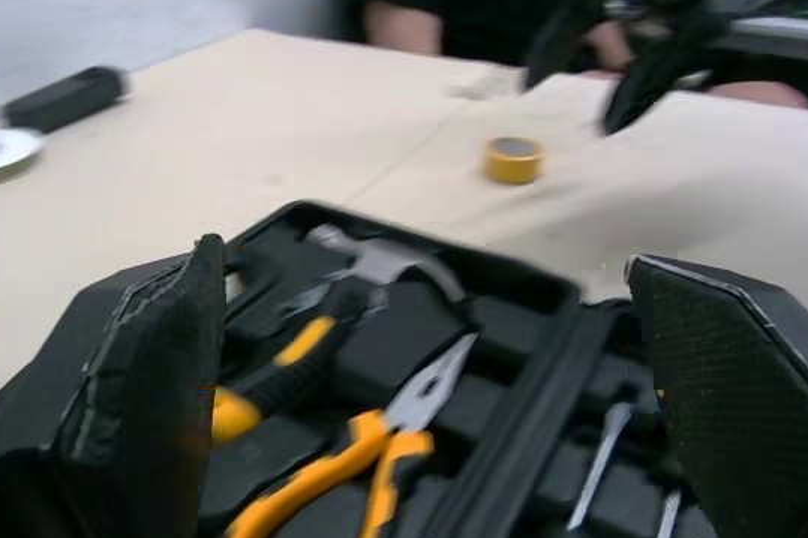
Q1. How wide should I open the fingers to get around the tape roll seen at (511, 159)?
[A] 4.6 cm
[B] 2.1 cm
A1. [A]

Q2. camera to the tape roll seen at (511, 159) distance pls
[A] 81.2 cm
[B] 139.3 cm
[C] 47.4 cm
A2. [C]

